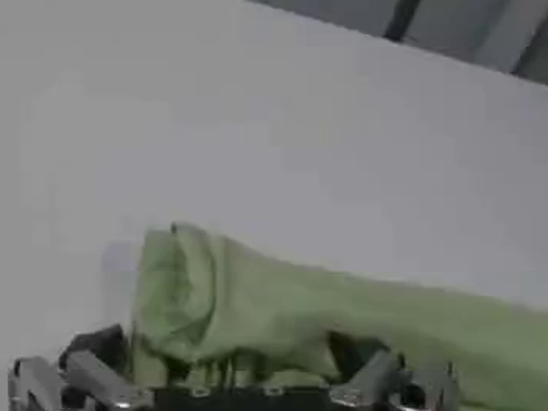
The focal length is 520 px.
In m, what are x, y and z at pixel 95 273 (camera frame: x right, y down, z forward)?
(-0.088, 0.033, 0.243)

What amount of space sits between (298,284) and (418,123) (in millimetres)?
270

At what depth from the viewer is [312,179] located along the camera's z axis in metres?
0.364

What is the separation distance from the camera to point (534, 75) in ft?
4.931

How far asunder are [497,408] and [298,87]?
30.3cm

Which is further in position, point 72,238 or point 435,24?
point 435,24

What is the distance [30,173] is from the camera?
28.1 centimetres

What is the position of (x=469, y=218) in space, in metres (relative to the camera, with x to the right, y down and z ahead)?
(0.136, 0.010, 0.388)

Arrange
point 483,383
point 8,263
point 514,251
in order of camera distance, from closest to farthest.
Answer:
1. point 8,263
2. point 483,383
3. point 514,251

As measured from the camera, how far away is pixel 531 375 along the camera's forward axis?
273 millimetres

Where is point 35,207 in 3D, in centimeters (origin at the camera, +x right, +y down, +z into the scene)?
(-12.9, 0.1, 26.3)

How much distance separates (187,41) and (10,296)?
331 mm

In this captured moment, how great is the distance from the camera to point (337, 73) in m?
0.518

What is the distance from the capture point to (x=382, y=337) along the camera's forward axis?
268 millimetres

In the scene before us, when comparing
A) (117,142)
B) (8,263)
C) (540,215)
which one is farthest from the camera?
(540,215)

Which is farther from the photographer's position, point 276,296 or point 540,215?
point 540,215

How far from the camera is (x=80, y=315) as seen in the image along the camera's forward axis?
8.79 inches

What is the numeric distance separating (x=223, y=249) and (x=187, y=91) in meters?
0.188

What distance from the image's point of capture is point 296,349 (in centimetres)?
23.7

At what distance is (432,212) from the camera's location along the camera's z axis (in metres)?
0.379

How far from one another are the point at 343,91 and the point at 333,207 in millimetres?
183

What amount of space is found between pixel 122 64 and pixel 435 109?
0.299m

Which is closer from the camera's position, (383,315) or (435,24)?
(383,315)
